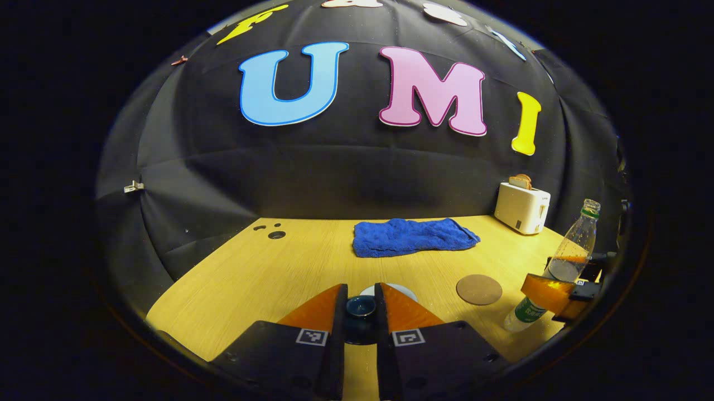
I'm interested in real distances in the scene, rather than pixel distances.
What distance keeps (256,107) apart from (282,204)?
14.87 inches

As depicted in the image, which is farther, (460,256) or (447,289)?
(460,256)

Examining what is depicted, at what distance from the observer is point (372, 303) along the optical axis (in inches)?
4.51

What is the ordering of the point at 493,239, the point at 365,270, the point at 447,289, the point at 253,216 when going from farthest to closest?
the point at 253,216
the point at 493,239
the point at 365,270
the point at 447,289

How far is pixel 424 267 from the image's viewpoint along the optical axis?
1.159 feet

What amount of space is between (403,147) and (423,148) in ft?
0.208

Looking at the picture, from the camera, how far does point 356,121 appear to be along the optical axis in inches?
17.42

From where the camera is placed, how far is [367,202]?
0.589 m

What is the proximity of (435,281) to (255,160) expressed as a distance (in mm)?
598

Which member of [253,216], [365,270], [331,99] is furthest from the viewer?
[253,216]

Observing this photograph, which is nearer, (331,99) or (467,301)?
(467,301)

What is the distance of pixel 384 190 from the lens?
0.565 meters

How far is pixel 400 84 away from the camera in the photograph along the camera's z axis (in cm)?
38.3

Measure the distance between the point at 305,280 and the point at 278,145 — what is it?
41.4cm

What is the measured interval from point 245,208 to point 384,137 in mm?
560

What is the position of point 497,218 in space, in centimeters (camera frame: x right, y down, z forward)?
(57.5, 6.4, 59.8)

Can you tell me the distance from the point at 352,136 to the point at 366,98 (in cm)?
13.0

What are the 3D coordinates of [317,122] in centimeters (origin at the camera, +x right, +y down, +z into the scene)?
(-11.8, -25.2, 43.5)

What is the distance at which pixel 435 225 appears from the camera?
1.678 ft

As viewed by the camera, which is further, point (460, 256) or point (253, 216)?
point (253, 216)

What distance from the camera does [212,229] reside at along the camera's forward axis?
0.516 metres

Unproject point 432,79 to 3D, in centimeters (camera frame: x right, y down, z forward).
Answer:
(20.5, -41.0, 36.9)

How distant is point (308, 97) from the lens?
0.387 m
